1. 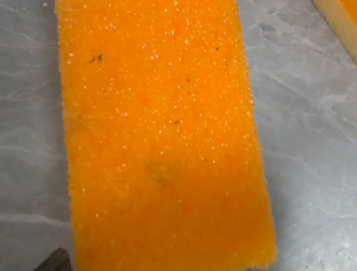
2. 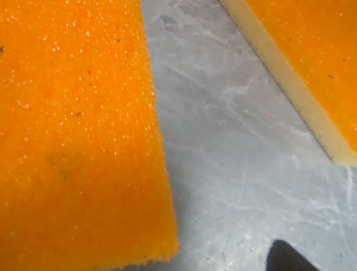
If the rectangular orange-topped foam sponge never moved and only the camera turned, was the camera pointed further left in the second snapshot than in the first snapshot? No
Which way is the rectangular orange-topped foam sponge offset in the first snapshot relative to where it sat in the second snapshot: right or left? Right
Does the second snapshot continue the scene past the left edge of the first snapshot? No
